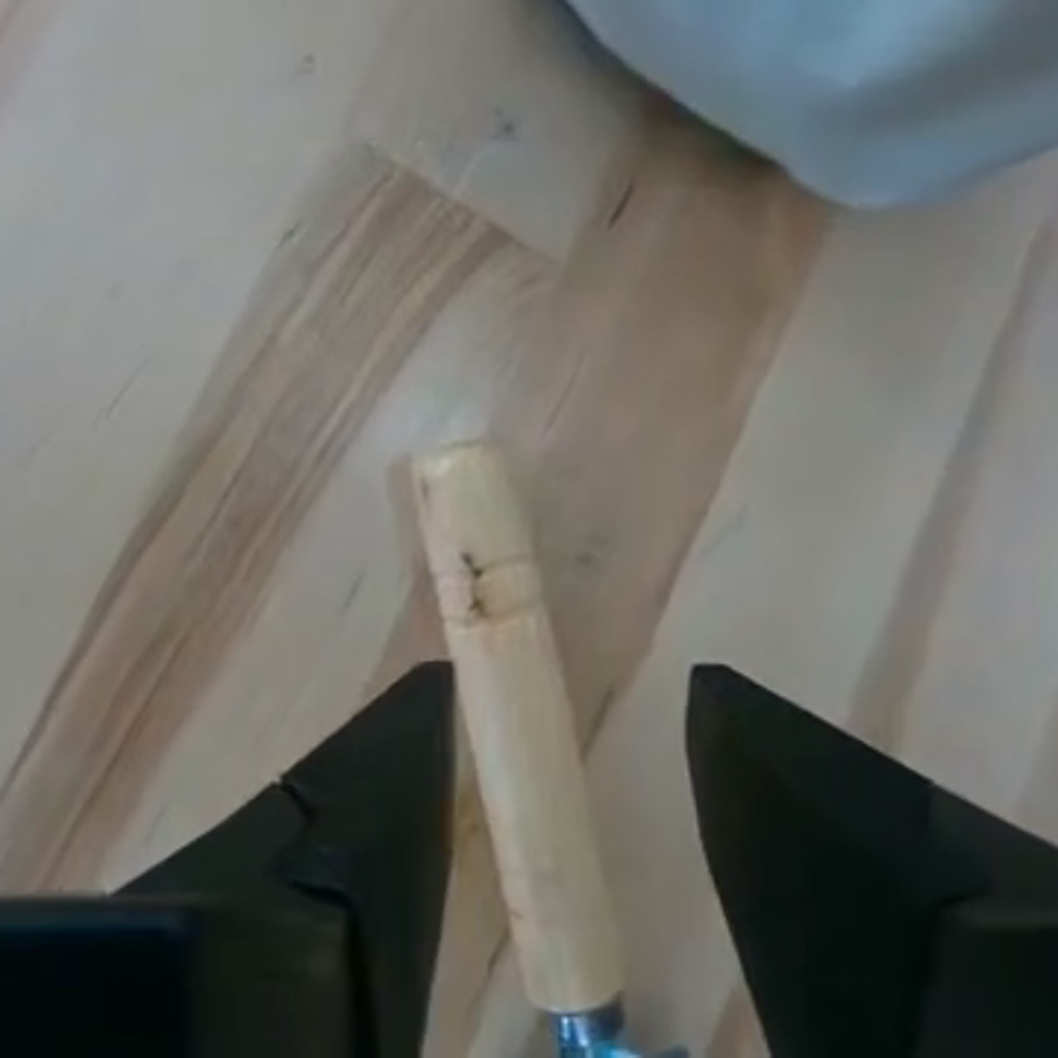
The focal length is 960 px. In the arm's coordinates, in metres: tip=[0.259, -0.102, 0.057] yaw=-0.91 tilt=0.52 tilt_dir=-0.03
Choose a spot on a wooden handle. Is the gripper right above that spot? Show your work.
Wooden handle: pixel (518, 715)
Going straight down, the gripper lands at: (466, 670)
Gap right in the image ~ 0.009 m
Gap up in the image ~ -0.007 m
Image right, in the arm's axes = (cos(yaw), sin(yaw)) = (cos(-0.91), sin(-0.91)) = (0.614, -0.790)
Image up, in the arm's axes = (-sin(yaw), cos(yaw)) = (0.790, 0.614)
Move = gap right * image right + gap up * image up = 0.009 * (0.614, -0.790) + (-0.007) * (0.790, 0.614) = (0.000, -0.011) m
New position = tip + move = (0.259, -0.102) + (0.000, -0.011) = (0.259, -0.113) m
Distance to move = sqrt(0.000**2 + (-0.011)**2) = 0.011 m
Lined up (within 0.02 m)? 0.011 < 0.02, so yes
